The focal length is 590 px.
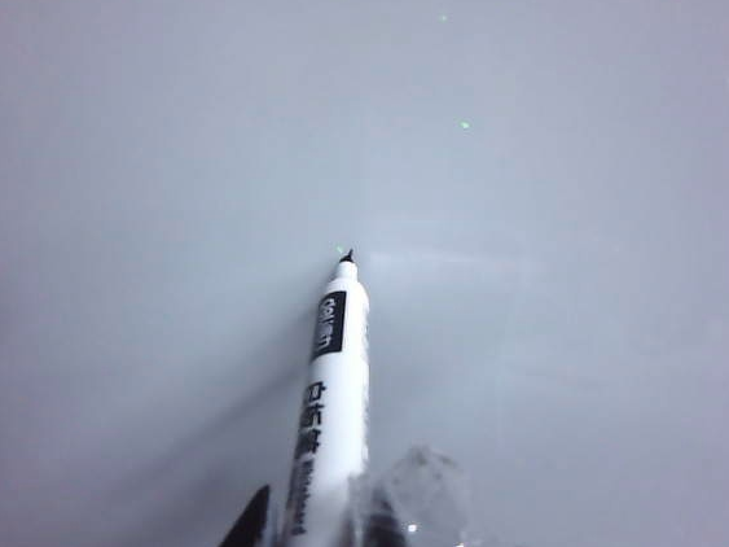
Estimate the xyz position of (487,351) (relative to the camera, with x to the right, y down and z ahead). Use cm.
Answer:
(3.7, 2.3, 17.5)

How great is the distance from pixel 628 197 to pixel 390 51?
76mm

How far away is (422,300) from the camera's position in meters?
0.179

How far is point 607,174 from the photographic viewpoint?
150 mm

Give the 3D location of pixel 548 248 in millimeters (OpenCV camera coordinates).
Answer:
(50, -7, 160)

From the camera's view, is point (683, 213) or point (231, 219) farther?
point (231, 219)

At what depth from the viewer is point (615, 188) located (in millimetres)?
149

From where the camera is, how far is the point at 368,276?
18.4 centimetres

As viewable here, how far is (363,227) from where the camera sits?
0.182 meters

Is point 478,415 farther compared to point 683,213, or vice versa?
point 478,415

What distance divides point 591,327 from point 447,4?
0.314 feet

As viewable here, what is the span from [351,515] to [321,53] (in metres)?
0.134

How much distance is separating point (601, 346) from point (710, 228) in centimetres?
4.1

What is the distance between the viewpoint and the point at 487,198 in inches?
6.47

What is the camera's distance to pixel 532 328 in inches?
6.60

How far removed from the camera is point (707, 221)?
14.2cm

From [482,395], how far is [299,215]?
3.17 inches

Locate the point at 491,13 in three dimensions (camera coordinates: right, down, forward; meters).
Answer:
(0.033, -0.068, 0.154)

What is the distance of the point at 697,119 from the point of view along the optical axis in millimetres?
139

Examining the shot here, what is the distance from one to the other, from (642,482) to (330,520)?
0.373 feet
